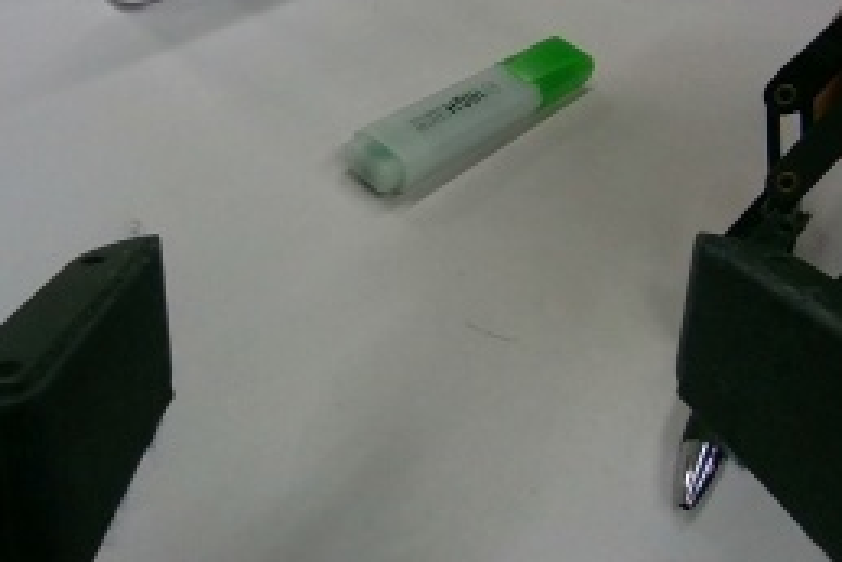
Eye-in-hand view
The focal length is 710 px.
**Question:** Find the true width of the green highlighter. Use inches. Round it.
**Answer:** about 1 in

